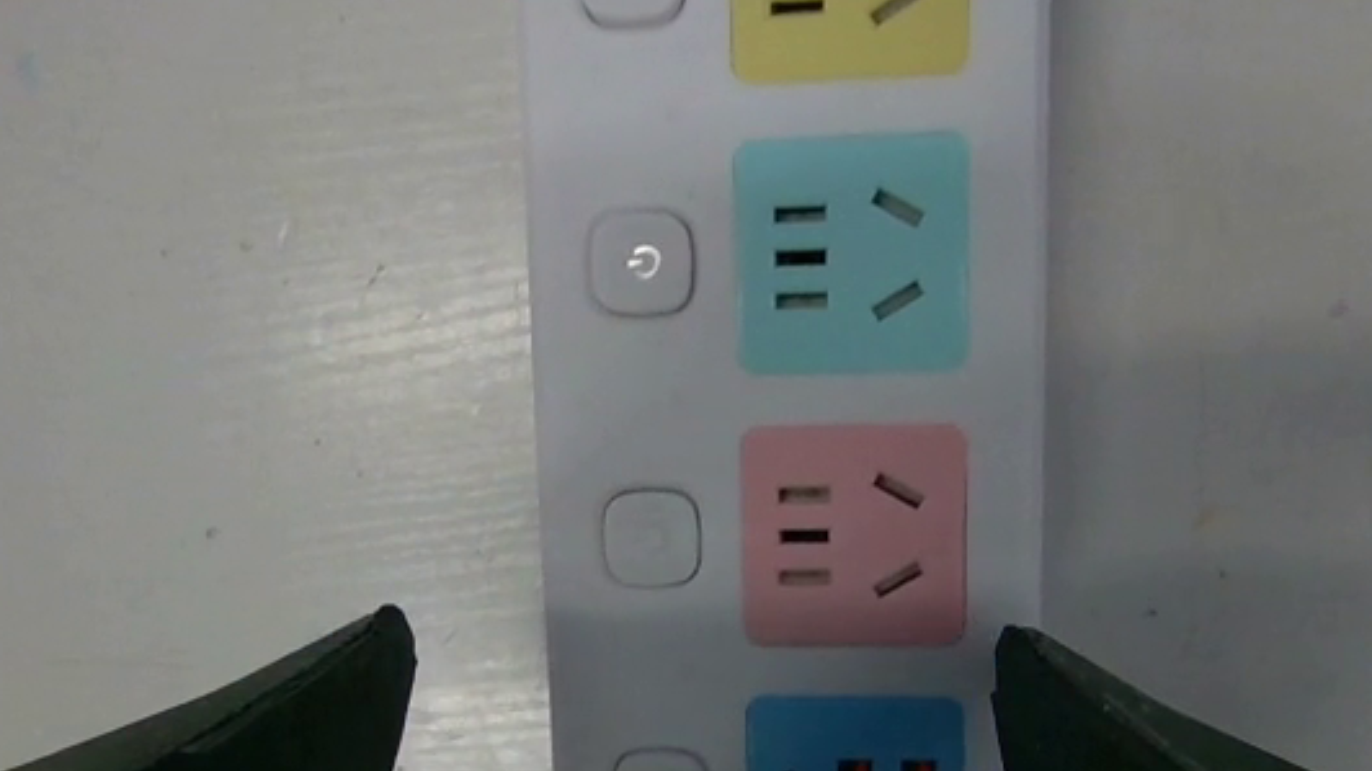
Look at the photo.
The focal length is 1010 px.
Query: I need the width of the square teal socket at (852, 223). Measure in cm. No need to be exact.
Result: 3 cm
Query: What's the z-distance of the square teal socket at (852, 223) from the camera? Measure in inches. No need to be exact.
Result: 6 in
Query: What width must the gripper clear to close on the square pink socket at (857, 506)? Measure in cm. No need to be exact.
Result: 3 cm
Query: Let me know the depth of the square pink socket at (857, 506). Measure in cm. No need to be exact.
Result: 15 cm
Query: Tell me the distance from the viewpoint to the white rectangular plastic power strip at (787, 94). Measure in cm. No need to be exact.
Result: 15 cm
